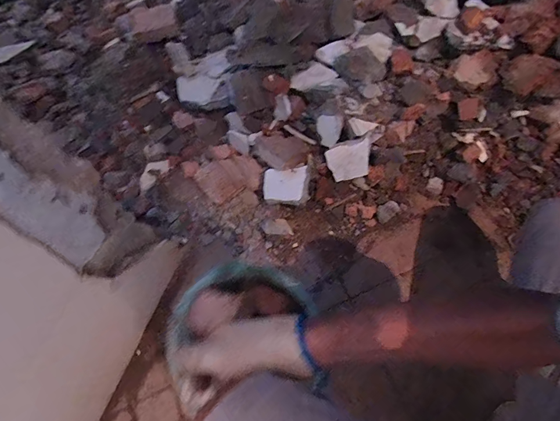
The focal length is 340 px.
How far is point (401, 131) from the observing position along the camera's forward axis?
76.1cm

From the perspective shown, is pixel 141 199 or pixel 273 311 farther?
pixel 141 199

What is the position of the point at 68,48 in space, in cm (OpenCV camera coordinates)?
(-59.6, -45.6, 97.1)

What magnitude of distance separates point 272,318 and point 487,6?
2.526ft

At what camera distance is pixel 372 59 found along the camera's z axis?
2.280ft

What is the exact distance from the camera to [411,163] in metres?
0.849

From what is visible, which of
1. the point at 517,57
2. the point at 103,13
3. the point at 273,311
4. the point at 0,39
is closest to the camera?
the point at 273,311

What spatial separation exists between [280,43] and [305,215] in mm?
396

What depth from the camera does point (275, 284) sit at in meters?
0.538

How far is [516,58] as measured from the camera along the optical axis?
2.320ft

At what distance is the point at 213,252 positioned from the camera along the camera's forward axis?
0.778 m

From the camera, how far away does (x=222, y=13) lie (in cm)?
92.2

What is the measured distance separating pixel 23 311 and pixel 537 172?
43.15 inches

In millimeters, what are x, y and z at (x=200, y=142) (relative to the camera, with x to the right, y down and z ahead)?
(-196, -167, 853)

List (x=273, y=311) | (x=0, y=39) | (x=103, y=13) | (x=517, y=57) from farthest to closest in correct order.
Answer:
(x=103, y=13) > (x=0, y=39) > (x=517, y=57) > (x=273, y=311)

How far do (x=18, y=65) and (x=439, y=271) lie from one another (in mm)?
1171

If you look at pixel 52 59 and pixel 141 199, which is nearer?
pixel 141 199

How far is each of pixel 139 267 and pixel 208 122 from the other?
38.0 centimetres

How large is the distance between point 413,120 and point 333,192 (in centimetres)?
23.2

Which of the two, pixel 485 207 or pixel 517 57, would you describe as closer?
pixel 517 57

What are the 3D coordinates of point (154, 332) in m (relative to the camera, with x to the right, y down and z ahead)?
(-0.263, 0.257, 0.724)

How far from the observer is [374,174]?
76.6 cm

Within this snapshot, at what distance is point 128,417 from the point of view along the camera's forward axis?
0.659 meters
